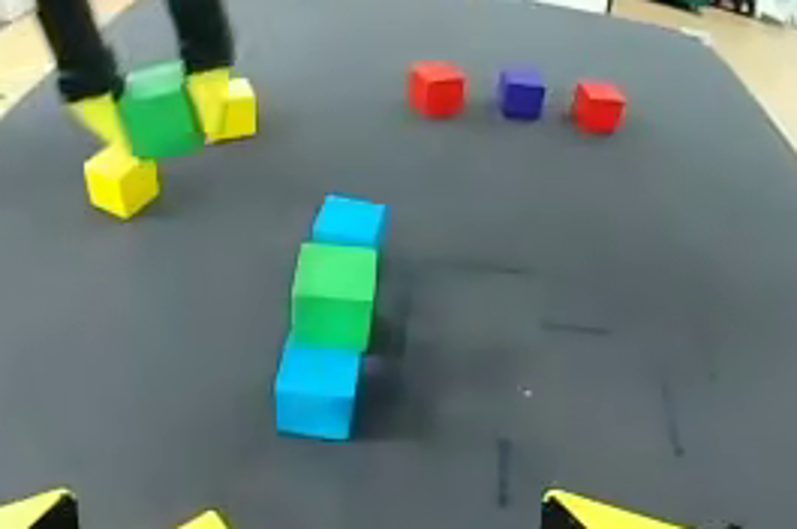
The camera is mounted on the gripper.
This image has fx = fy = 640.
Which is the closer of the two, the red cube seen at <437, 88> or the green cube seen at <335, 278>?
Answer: green cube
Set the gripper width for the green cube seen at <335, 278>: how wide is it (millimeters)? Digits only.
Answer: 30
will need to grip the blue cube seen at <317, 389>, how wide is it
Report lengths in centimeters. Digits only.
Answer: 2.9
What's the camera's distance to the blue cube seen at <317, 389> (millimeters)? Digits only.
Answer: 236
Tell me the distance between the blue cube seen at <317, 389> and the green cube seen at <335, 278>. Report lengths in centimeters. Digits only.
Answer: 4.2
